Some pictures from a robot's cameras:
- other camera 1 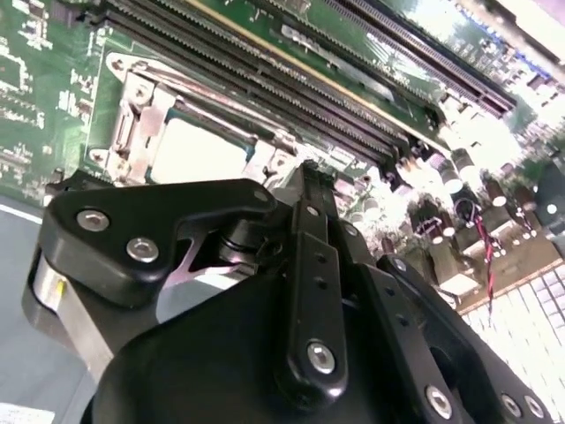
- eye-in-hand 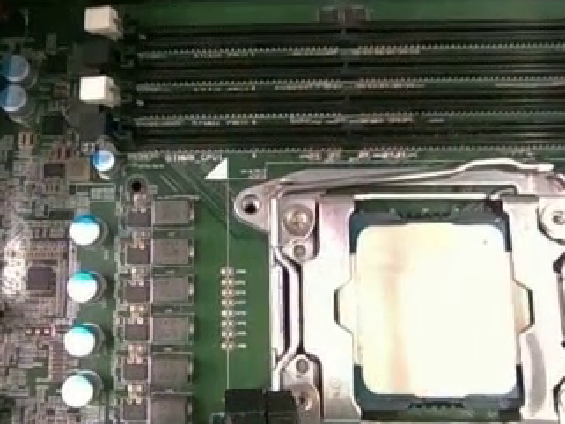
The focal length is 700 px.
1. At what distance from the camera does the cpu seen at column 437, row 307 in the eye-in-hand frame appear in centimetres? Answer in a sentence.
As far as I can tell, the cpu seen at column 437, row 307 in the eye-in-hand frame is 17.8cm from the camera.
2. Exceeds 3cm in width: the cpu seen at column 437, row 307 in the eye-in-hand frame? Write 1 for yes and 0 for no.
1
